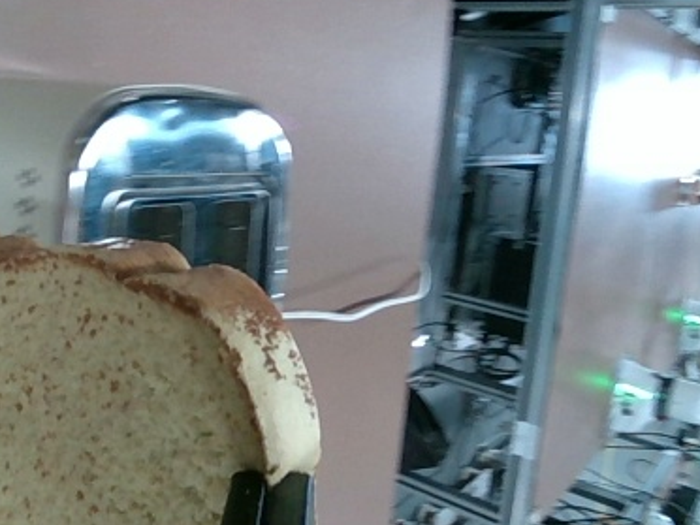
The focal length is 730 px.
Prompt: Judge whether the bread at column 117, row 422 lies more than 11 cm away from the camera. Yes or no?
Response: Yes

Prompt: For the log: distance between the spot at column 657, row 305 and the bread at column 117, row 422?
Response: 241.4 cm

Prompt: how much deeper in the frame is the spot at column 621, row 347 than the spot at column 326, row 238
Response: 128.8 cm

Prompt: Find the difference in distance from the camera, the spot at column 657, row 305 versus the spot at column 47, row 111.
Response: 202.8 cm

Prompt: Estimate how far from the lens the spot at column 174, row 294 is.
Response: 16.1 cm

